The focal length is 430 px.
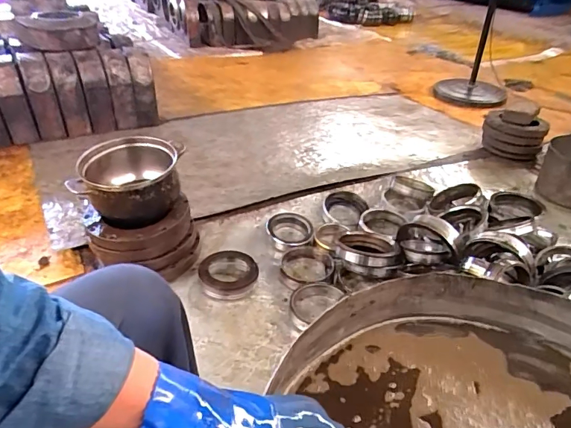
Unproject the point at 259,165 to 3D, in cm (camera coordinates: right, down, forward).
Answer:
(-8.2, -15.7, 143.7)

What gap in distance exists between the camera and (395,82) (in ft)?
7.12

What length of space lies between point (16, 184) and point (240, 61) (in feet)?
3.94

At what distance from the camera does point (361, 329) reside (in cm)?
59.0

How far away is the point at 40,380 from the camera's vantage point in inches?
11.49

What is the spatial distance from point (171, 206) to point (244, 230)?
0.850 ft

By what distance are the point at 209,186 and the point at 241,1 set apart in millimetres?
1495

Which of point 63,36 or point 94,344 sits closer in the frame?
point 94,344

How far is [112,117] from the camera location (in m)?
1.64

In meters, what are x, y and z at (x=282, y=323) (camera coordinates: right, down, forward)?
(-0.006, 0.241, 0.933)

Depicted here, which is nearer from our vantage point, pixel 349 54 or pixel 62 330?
pixel 62 330

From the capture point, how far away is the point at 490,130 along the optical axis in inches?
57.66

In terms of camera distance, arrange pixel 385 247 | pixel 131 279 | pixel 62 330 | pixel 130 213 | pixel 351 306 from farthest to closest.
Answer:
pixel 385 247 > pixel 130 213 > pixel 351 306 > pixel 131 279 > pixel 62 330

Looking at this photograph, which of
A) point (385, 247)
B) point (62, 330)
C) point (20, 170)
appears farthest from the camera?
point (20, 170)

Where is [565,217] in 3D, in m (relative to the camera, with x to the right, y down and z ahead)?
(0.822, 0.010, 1.220)

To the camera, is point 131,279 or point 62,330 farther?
point 131,279

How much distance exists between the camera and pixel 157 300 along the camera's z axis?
18.48 inches

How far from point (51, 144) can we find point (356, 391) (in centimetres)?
140.4

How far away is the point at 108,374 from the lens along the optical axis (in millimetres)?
314

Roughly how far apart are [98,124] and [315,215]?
886 millimetres

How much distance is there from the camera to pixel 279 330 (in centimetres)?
91.8

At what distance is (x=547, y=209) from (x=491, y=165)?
26.6 cm

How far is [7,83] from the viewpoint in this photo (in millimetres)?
1461
